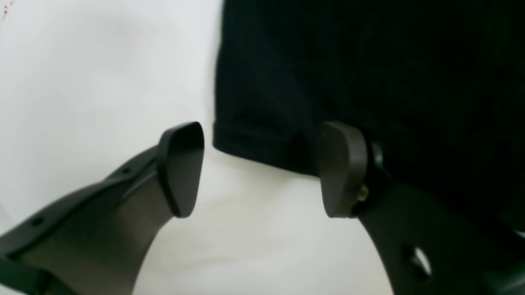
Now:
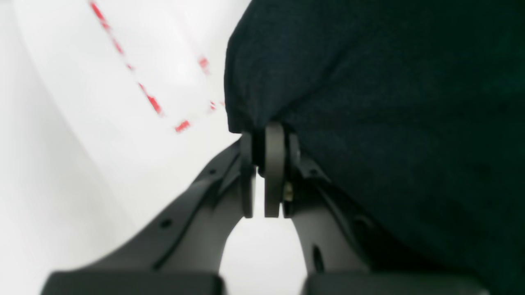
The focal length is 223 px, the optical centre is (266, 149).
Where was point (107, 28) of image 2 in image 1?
out of view
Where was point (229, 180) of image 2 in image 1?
on the gripper
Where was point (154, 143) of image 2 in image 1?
out of view
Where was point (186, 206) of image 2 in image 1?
on the gripper
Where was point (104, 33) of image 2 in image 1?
out of view
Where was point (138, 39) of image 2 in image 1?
out of view
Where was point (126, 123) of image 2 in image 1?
out of view
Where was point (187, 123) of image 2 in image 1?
out of view
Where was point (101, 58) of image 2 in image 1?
out of view
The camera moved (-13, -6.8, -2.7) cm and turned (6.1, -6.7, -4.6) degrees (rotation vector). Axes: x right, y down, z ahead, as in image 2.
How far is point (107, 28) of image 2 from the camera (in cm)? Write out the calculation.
In image 1: out of view, so can't triangulate
Depth: about 22.3 cm
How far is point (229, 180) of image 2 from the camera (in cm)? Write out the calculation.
In image 1: it moves with the camera, so can't triangulate
Depth: about 8.2 cm
